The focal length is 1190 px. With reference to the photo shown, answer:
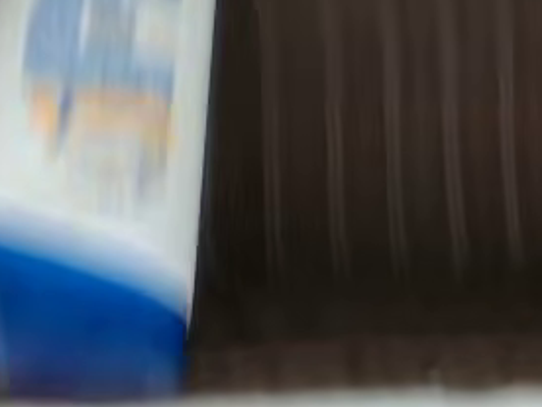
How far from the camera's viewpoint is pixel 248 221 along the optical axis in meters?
0.41

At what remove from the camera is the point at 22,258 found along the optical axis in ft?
0.95

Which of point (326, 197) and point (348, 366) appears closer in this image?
point (348, 366)

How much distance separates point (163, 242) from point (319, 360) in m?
0.05

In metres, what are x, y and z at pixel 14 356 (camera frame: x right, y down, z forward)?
(-0.059, 0.035, 0.284)

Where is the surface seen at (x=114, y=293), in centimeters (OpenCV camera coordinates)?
(-3.7, 2.2, 29.1)

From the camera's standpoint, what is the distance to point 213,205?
403 mm

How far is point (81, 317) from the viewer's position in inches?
11.36

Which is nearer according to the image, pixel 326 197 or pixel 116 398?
pixel 116 398

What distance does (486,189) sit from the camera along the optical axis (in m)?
0.42

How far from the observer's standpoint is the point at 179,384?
29.0 cm

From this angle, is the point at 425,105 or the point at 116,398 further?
the point at 425,105

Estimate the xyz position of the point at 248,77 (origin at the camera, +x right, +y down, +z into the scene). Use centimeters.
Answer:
(-0.8, -4.3, 41.0)

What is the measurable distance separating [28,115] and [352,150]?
5.45 inches

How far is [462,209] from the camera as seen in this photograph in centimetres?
42.0

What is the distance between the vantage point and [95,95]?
1.030 ft

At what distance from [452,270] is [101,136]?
0.16 metres

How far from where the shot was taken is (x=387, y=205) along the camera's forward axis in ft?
1.36

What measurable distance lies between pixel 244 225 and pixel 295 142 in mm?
34

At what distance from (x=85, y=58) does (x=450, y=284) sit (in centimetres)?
16.2
